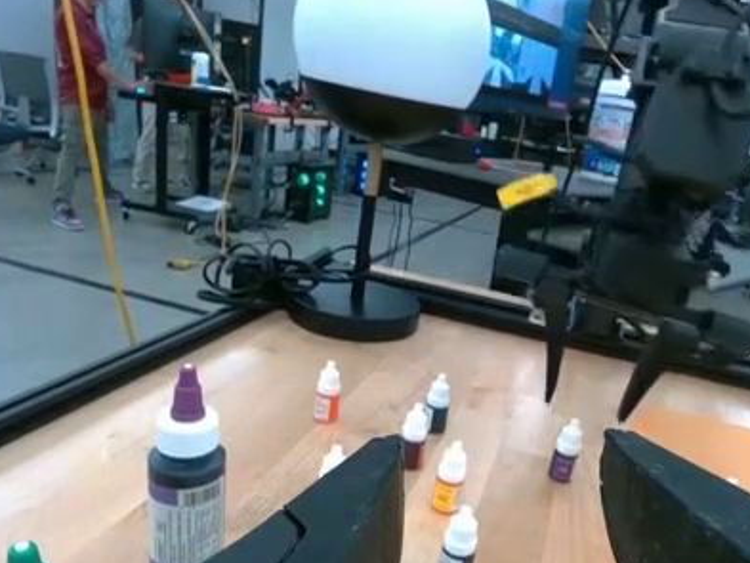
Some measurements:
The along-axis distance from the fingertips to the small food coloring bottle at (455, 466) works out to 24.9 cm.
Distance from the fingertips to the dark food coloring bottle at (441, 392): 38.6 cm.
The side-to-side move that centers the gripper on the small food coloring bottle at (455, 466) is 0.2 cm to the left.
